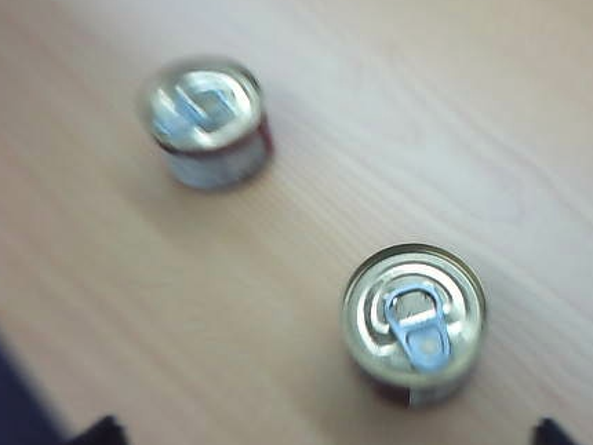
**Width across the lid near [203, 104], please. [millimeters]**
53

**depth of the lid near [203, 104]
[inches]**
11

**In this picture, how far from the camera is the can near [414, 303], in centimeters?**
23

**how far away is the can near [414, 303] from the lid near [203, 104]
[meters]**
0.14

